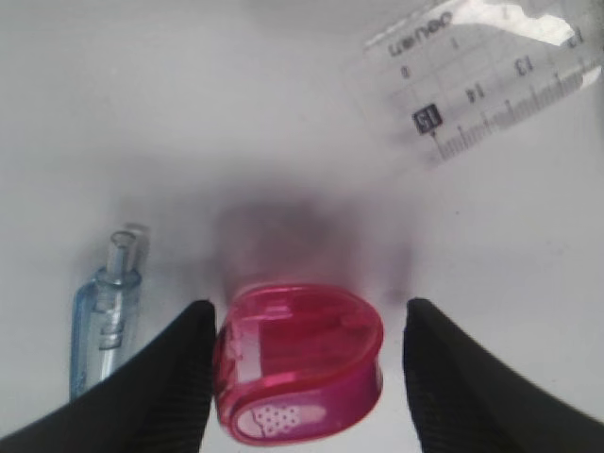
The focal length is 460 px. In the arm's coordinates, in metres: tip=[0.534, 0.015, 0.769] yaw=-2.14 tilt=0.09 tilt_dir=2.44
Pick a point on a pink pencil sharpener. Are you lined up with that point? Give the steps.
Pink pencil sharpener: at (300, 359)
Going straight down, the gripper lands at: (311, 332)
Error right in the picture ≈ -0.003 m
Error up in the picture ≈ 0.010 m (as if seen from straight overhead; perspective puts the point's pixel below the landing spot)
Picture right, in the arm's axes = (cos(yaw), sin(yaw)) = (cos(-2.14), sin(-2.14)) = (-0.539, -0.842)
Picture up, in the arm's axes = (-sin(yaw), cos(yaw)) = (0.842, -0.539)
Move = error right * picture right + error up * picture up = -0.003 * (-0.539, -0.842) + 0.010 * (0.842, -0.539) = (0.010, -0.003) m
New position = tip + move = (0.534, 0.015) + (0.010, -0.003) = (0.544, 0.012) m
Length of the move = sqrt(0.010^2 + (-0.003)^2) = 0.010 m
Lined up (within 0.02 m)? 0.010 < 0.02, so yes
